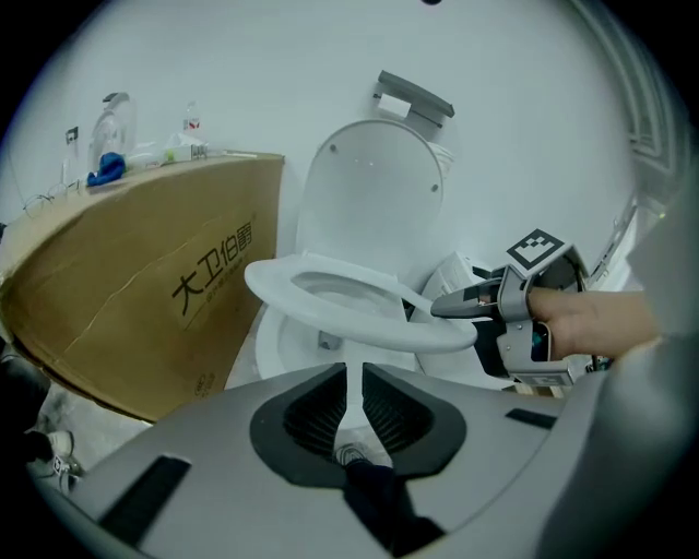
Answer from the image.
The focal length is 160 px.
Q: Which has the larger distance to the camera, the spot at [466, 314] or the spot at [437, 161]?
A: the spot at [437, 161]
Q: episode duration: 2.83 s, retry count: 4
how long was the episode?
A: 2.83 s
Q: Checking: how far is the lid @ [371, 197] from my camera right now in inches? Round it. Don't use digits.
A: fifteen inches
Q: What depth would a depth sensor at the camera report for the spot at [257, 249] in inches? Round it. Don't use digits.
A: twenty-three inches
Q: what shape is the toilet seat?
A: It's a rounded oval ring.
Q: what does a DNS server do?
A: It translates domain names into IP addresses.
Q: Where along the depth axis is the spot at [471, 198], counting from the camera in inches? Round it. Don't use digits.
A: twenty-five inches
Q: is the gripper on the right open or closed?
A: Looks mostly closed.
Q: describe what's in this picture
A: A wide-angle view of a white toilet with its lid up, a big cardboard box on the left with items on top, and a hand wearing a gripper device on the right.
